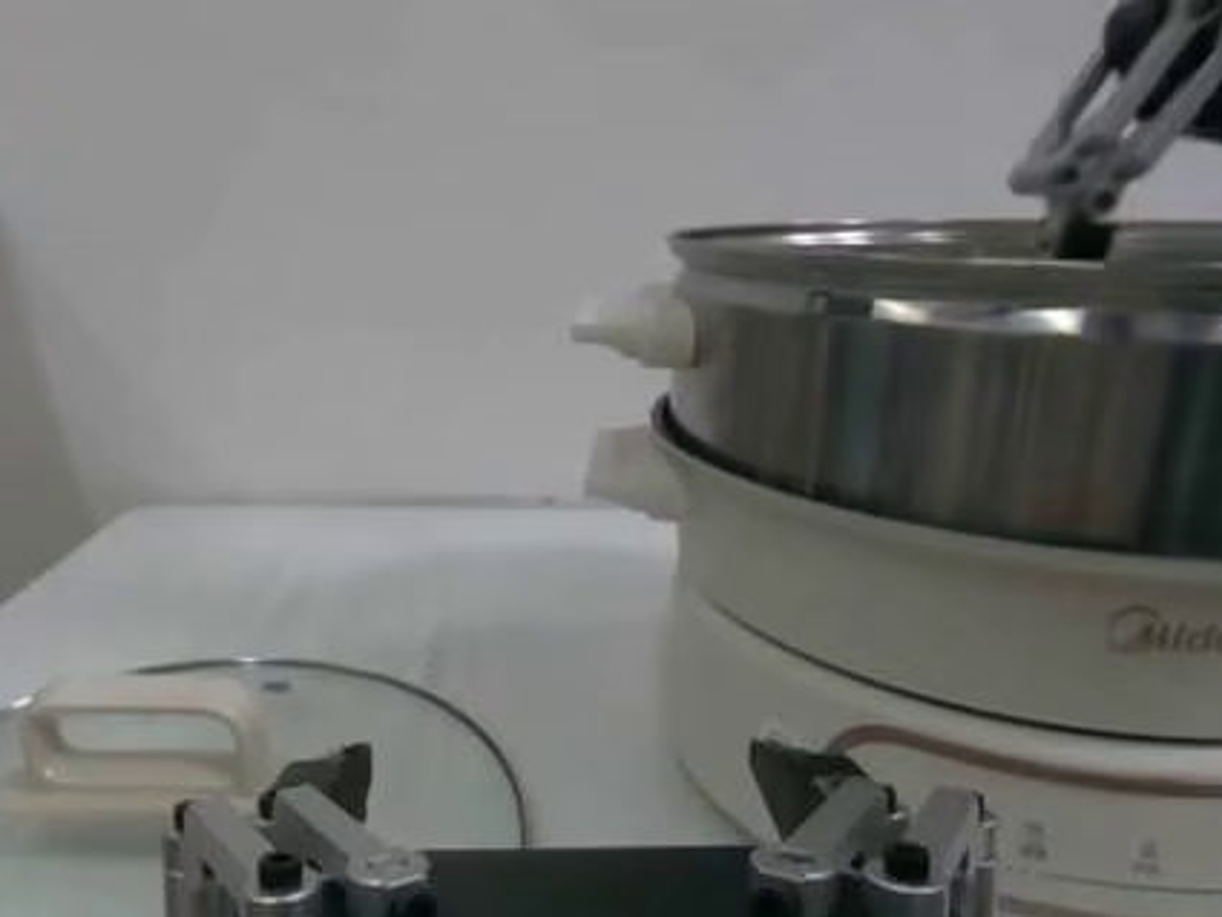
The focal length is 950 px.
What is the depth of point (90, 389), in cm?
74.3
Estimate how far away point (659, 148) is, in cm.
65.5
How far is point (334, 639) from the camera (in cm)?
53.6
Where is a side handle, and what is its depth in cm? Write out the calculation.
Location: (636, 329)
Edge pixels: (570, 326), (697, 326)
Size in the image = 697 - 570 = 127 px
Physical size: about 4.6 cm
Depth = focal length * physical size / size in the image = 950 * 4.6 / 127 = 34.4 cm
